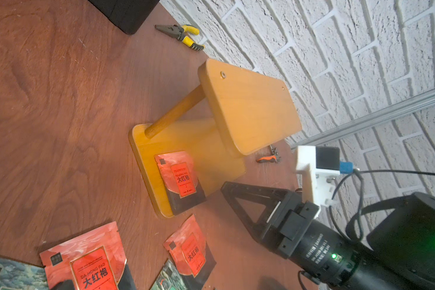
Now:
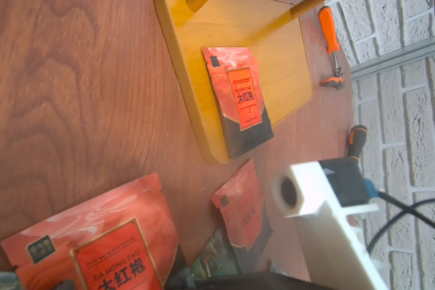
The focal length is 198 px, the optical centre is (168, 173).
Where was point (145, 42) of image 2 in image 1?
[122, 156]
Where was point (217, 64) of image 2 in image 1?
[164, 162]
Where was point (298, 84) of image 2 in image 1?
[230, 165]
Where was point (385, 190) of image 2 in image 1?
hidden
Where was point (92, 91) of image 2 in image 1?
[94, 183]
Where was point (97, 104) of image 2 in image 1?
[96, 189]
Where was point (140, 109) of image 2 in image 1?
[118, 190]
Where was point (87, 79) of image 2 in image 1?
[92, 178]
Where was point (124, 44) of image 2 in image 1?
[111, 159]
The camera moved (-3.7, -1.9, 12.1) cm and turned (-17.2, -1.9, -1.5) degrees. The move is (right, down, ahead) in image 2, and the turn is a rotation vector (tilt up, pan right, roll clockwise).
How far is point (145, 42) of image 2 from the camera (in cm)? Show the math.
Match in image 1: (122, 156)
Lens distortion: small, but non-square pixels can throw off triangulation
Estimated depth ≈ 13.8 cm
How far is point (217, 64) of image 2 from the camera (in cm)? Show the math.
Match in image 1: (164, 162)
Lens distortion: small, but non-square pixels can throw off triangulation
Estimated depth ≈ 16.7 cm
